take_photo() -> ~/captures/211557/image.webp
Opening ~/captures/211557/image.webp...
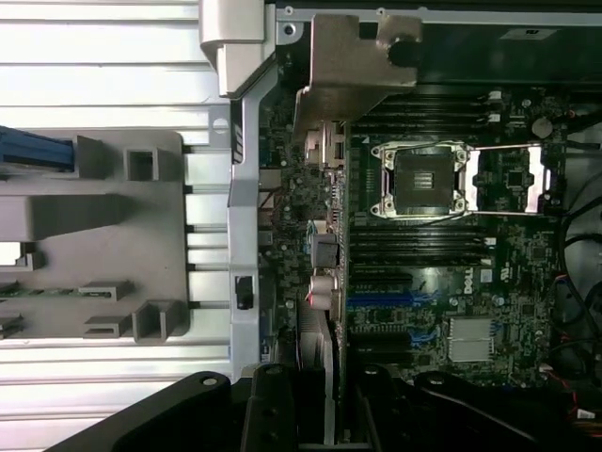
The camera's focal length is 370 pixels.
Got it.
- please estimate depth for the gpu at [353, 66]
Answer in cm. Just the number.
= 8.5
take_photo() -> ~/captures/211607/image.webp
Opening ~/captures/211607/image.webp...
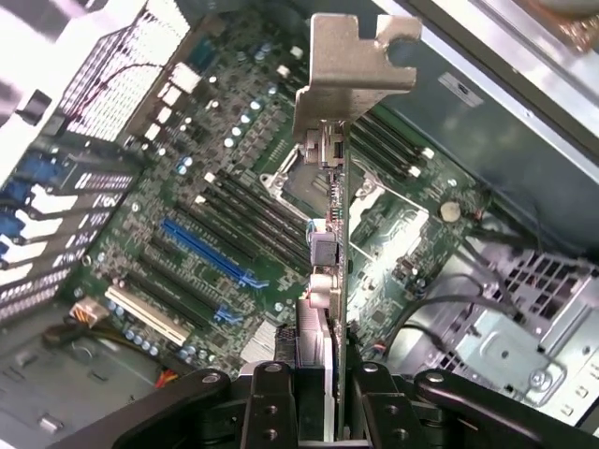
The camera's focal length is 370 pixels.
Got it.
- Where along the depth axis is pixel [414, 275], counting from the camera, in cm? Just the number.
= 35.8
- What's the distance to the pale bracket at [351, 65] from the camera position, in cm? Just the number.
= 8.4
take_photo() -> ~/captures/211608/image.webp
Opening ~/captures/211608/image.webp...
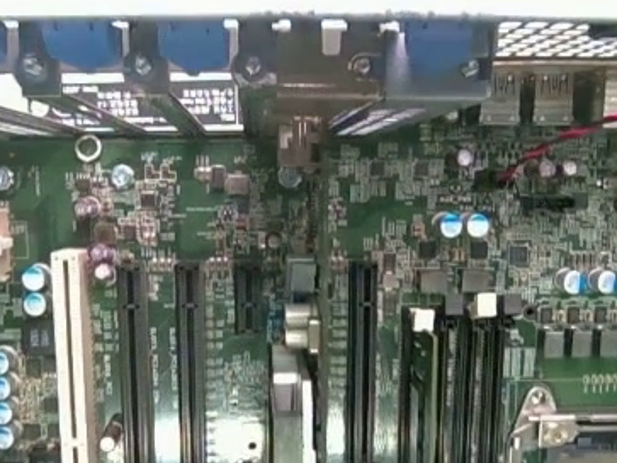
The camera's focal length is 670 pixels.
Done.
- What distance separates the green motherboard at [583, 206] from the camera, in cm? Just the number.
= 24.5
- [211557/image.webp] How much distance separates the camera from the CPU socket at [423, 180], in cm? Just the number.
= 35.6
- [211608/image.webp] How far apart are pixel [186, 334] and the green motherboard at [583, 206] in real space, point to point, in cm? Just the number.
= 14.9
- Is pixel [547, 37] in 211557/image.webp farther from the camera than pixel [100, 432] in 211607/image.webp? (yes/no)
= yes
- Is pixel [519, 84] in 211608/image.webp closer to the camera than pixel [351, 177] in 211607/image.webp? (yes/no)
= yes
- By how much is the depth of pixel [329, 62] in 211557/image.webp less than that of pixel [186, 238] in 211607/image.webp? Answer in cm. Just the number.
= 25.4
